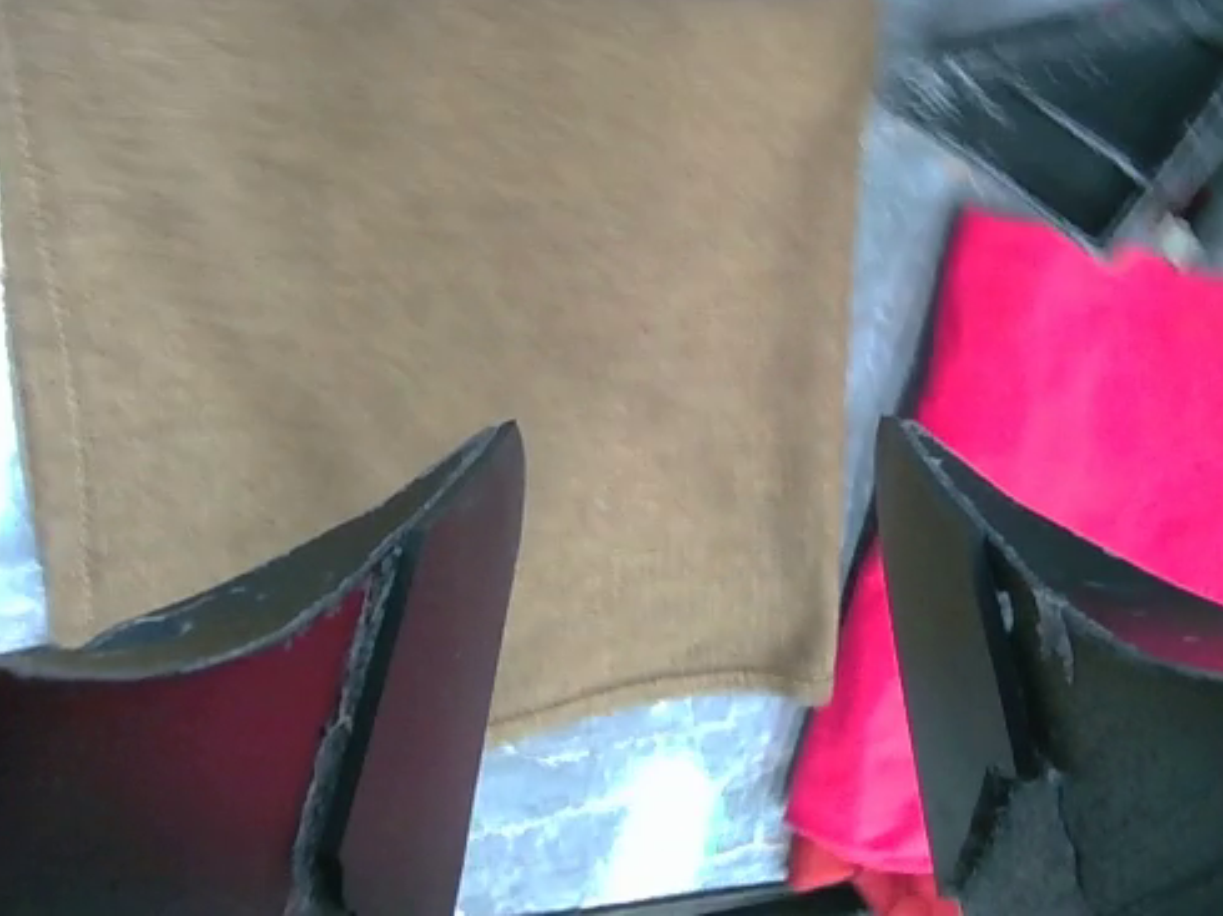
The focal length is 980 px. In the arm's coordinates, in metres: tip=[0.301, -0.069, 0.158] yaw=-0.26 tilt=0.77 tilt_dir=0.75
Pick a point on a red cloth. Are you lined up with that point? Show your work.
Red cloth: pixel (1124, 393)
Where the gripper would land if lowered straight down: (467, 276)
Error right in the picture ≈ 0.243 m
Error up in the picture ≈ -0.066 m
Picture right, in the arm's axes = (cos(yaw), sin(yaw)) = (cos(-0.26), sin(-0.26)) = (0.966, -0.257)
Picture up, in the arm's axes = (-sin(yaw), cos(yaw)) = (0.257, 0.966)
Move = error right · picture right + error up · picture up = 0.243 · (0.966, -0.257) + (-0.066) · (0.257, 0.966) = (0.218, -0.126) m
New position = tip + move = (0.301, -0.069) + (0.218, -0.126) = (0.519, -0.195) m
Distance to move = √(0.218² + (-0.126)²) = 0.252 m
Lined up (within 0.02 m)? 0.252 ≥ 0.02, so no
